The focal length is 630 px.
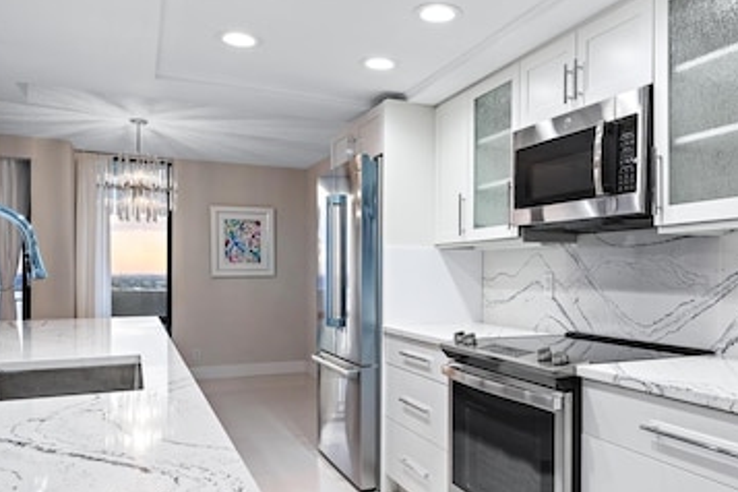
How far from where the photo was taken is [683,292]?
7.36 ft

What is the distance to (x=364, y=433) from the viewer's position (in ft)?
11.3

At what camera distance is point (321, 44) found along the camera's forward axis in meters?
2.95

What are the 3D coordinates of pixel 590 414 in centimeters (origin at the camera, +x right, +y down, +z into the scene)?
(67, 51, 182)

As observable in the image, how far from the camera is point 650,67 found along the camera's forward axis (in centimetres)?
206

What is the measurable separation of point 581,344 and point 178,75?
8.27ft

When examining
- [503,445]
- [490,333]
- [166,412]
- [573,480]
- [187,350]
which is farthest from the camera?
[187,350]

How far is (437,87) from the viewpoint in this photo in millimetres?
3375

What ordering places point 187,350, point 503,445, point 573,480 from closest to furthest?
point 573,480, point 503,445, point 187,350

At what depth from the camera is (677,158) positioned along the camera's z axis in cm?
194

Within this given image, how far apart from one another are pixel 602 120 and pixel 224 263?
536 cm

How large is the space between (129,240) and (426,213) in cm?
406

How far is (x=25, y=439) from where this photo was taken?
3.74ft

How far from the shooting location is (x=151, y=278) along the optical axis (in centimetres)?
678

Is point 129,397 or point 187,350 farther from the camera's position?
point 187,350

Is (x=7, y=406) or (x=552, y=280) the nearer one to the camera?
(x=7, y=406)

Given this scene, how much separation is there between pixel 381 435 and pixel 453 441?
0.94 meters

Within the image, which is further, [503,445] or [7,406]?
[503,445]

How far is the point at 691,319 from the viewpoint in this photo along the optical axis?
7.20 feet

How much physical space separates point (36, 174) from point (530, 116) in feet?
15.9

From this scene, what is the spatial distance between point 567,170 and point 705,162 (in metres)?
0.57

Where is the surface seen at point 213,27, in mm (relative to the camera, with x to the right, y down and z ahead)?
(-632, -913, 2838)

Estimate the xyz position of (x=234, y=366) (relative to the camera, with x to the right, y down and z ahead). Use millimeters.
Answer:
(-1392, 1303, 6938)
